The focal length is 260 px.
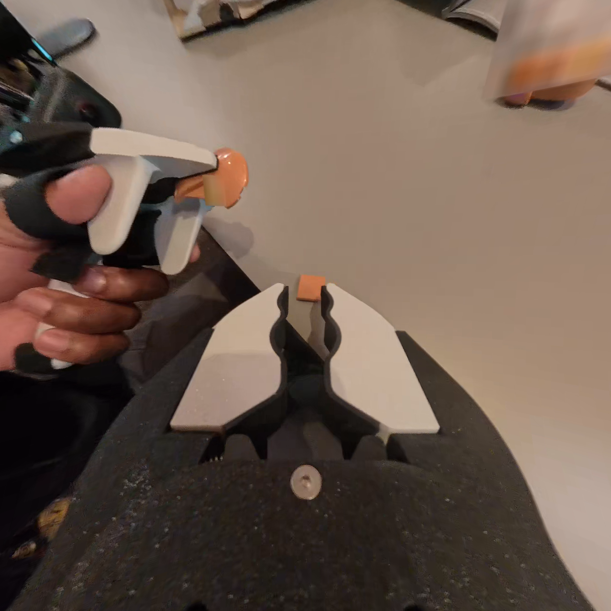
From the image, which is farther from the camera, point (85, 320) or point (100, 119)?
point (100, 119)

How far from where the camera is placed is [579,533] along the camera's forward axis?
0.11 metres

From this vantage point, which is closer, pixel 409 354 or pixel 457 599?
pixel 457 599

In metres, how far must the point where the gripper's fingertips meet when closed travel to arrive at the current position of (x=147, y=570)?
0.12

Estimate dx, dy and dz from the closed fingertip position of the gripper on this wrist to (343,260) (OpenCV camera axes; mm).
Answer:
(26, -21, 29)

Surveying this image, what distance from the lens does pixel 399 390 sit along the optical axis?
73 mm

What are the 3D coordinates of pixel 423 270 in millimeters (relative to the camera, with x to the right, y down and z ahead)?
(75, -22, 163)

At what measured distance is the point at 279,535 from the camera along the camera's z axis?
4.3cm

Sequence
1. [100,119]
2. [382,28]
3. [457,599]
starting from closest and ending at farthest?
[457,599], [100,119], [382,28]

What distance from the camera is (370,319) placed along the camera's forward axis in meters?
0.10

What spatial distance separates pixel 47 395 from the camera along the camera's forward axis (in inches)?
7.52

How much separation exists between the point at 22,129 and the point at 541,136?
0.32 metres

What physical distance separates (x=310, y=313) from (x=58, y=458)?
20.9 centimetres

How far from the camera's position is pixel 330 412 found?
74 millimetres

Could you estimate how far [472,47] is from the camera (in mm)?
230

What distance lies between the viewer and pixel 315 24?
27.1 centimetres

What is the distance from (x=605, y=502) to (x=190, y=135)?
36.3 cm

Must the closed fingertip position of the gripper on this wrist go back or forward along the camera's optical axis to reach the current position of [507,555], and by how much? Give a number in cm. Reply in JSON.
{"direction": "back", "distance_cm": 10.2}

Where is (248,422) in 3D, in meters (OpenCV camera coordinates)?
(-0.015, 0.030, 0.066)

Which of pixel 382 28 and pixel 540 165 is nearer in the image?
pixel 540 165

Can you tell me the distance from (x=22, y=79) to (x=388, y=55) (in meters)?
0.47

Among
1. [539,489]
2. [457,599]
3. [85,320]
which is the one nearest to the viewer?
[457,599]

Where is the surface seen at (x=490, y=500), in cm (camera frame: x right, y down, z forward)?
(3.7, 3.9, 5.1)

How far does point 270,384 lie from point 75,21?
20.94 inches

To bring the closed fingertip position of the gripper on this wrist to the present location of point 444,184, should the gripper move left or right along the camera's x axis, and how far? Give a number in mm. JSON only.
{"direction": "right", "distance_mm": 100}

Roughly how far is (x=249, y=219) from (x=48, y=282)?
0.416ft

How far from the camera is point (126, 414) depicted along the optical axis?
2.56 inches
